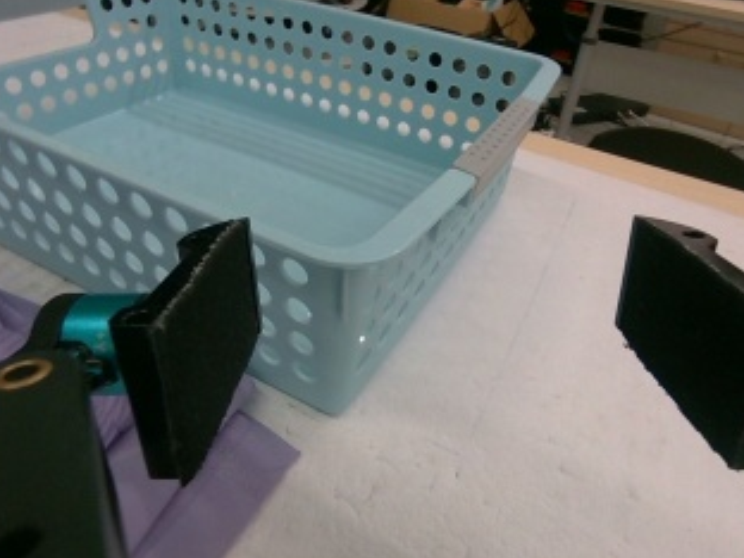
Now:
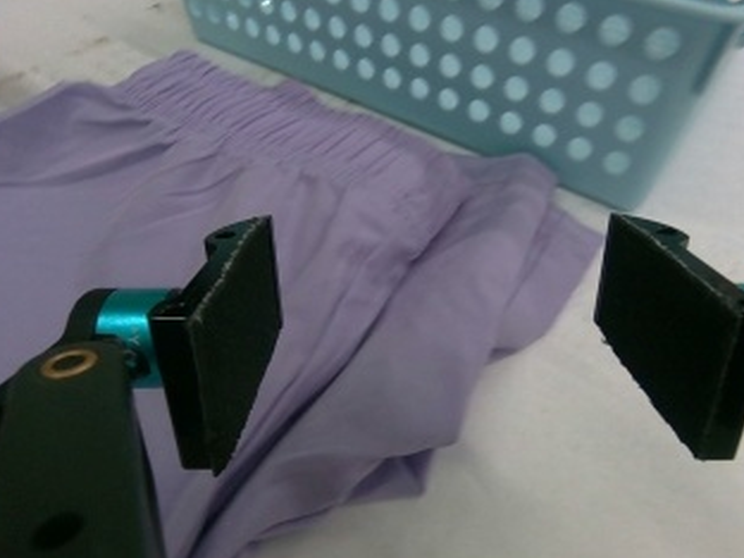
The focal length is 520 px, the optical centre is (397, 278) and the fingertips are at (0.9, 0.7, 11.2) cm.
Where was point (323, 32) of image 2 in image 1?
[16, 213]
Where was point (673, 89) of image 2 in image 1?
[320, 312]
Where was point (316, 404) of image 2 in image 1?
out of view
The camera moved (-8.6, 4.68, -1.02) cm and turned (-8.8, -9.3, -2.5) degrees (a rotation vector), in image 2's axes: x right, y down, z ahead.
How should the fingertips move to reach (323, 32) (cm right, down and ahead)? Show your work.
Match in image 1: (16, 213)
Lens distortion: small
Corrected for the turn = (16, 213) rotated by (8.8, 9.3, 2.5) degrees = (128, 126)
Disparity in x = 128 - 323 = -195 px
Pixels from centre = 128 - 397 = -269 px
Depth = (focal length * move right - pixels from centre * move ahead) / disparity = (520 * (-8.6) - (-269) * (-1.02)) / (-195) = (-4472 - 274.38) / (-195) = -4746.38 / (-195) = 24.3 cm
Right of the camera = (x - centre x) * depth / focal length = (323 - 397) * 24.3 / 520 = -3.5 cm
Down from the camera = (y - centre y) * depth / focal length = (32 - 278) * 24.3 / 520 = -11.5 cm
Offset = (right, down, depth) - fingertips = (-3.5, -11.5, 24.3) - (0.9, 0.7, 11.2) = (-4.4, -12.2, 13.1) cm
Between the fingers? no
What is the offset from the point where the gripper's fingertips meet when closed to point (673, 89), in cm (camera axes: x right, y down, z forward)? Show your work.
Match in image 1: (320, 312)
Lens distortion: small
Corrected for the turn = (320, 312) rotated by (8.8, 9.3, 2.5) degrees = (405, 230)
Disparity in x = 405 - 673 = -268 px
Pixels from centre = 405 - 397 = 8 px
Depth = (focal length * move right - pixels from centre * move ahead) / disparity = (520 * (-8.6) - 8 * (-1.02)) / (-268) = (-4472 - (-8.16)) / (-268) = -4463.84 / (-268) = 16.7 cm
Right of the camera = (x - centre x) * depth / focal length = (673 - 397) * 16.7 / 520 = 8.9 cm
Down from the camera = (y - centre y) * depth / focal length = (89 - 278) * 16.7 / 520 = -6.1 cm
Offset = (right, down, depth) - fingertips = (8.9, -6.1, 16.7) - (0.9, 0.7, 11.2) = (8.0, -6.8, 5.5) cm
Between the fingers? no
